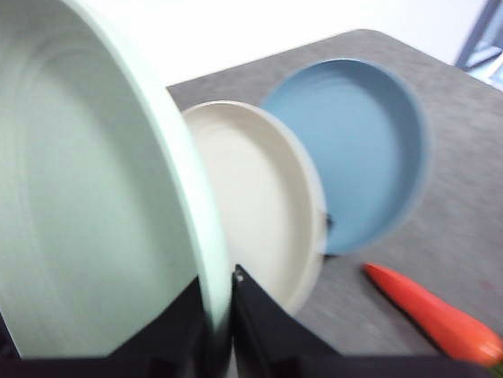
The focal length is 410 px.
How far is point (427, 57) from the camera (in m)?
0.85
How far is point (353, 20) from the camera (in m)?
0.91
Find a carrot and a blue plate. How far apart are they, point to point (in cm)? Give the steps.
Carrot: pixel (465, 339), depth ≈ 36.8 cm
Blue plate: pixel (354, 115), depth ≈ 41.9 cm
Gap in the image plane ≈ 22.8 cm
Depth gap = 41.9 - 36.8 = 5.1 cm
Straight-line distance = sqrt(gap in the image plane^2 + depth gap^2) = sqrt(22.8^2 + 5.1^2) = 23.4 cm
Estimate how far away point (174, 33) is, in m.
0.64
